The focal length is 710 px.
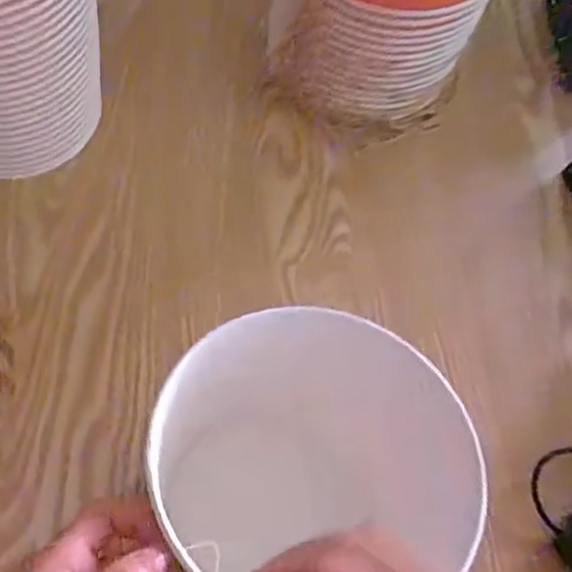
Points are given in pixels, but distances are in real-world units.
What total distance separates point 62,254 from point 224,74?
217mm

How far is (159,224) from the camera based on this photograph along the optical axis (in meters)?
0.546

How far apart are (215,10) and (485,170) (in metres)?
0.271

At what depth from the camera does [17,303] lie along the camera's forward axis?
49.1 centimetres

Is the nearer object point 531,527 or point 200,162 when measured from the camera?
point 531,527

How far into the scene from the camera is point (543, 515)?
0.495m

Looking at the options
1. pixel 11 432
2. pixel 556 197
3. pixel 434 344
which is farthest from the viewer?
pixel 556 197

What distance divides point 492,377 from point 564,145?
24.5 centimetres

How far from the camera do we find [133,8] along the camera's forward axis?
0.626 meters

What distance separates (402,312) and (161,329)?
0.583 feet

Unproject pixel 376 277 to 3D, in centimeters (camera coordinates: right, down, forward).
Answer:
(6.4, -0.6, 55.6)

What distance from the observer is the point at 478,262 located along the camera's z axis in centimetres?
57.9

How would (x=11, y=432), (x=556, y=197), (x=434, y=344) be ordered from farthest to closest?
(x=556, y=197) → (x=434, y=344) → (x=11, y=432)

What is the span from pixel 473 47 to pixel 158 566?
1.796 feet

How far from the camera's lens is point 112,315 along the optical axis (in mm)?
507

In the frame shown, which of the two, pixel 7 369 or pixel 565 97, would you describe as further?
pixel 565 97

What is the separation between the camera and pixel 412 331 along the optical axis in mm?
539

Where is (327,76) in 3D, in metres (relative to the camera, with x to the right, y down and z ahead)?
(0.029, -0.165, 0.578)

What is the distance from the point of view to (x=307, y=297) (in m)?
0.536

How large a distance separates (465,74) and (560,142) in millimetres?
99

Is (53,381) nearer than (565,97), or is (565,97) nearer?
(53,381)

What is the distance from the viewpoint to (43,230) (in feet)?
1.737

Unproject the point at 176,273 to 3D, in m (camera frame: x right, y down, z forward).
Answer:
(-0.084, -0.009, 0.527)
